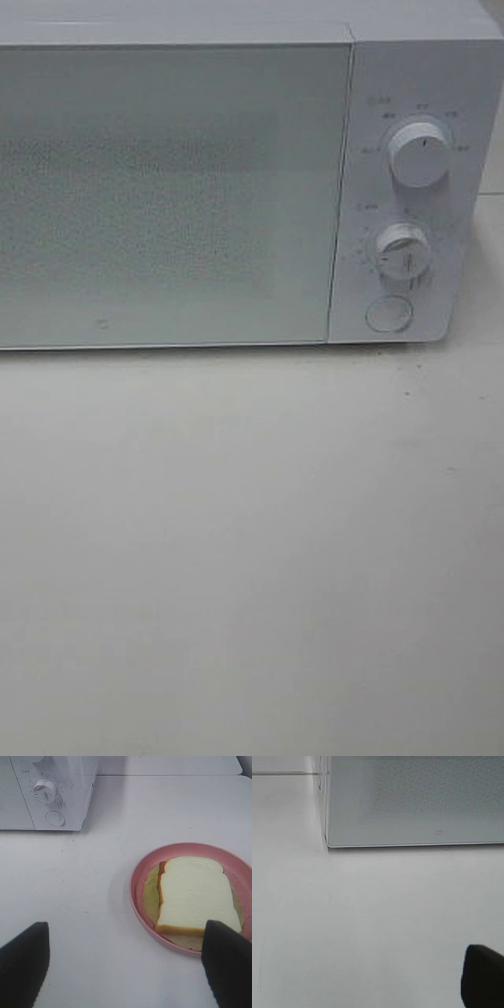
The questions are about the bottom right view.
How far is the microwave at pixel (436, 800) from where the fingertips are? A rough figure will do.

43 cm

